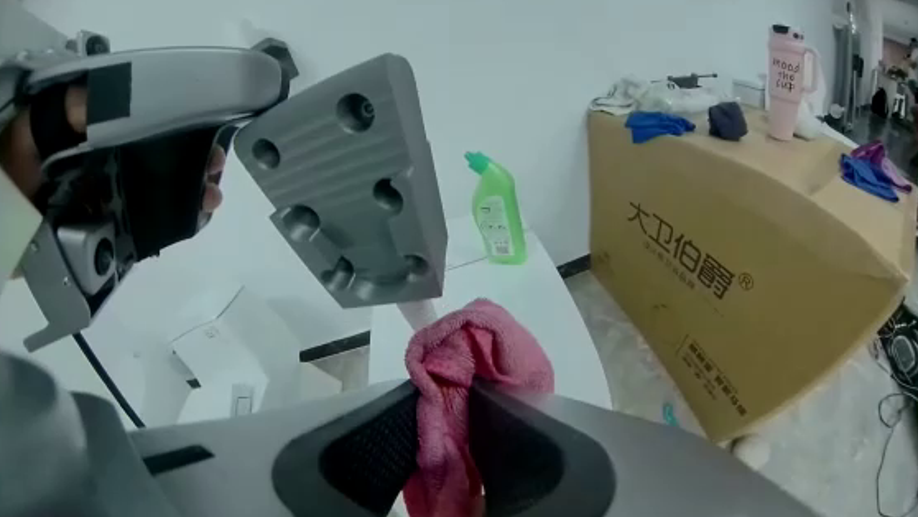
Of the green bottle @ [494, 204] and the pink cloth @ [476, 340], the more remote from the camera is the green bottle.
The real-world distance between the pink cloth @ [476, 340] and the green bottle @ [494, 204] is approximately 34.0 centimetres.
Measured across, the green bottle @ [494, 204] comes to 8.0 centimetres.
